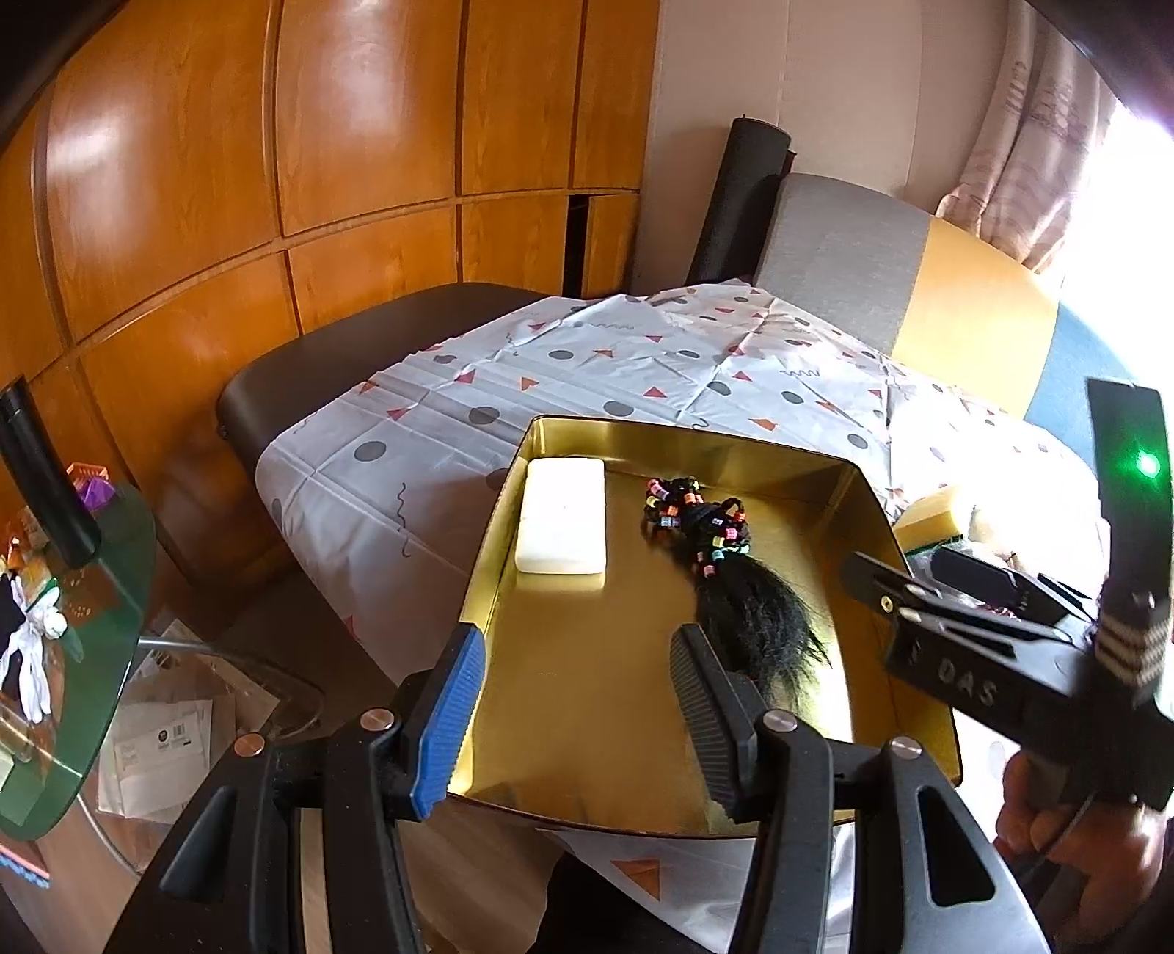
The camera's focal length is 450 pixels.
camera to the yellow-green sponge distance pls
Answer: 0.281 meters
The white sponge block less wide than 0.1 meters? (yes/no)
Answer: yes
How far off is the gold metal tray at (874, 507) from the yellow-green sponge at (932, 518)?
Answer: 0.059 meters
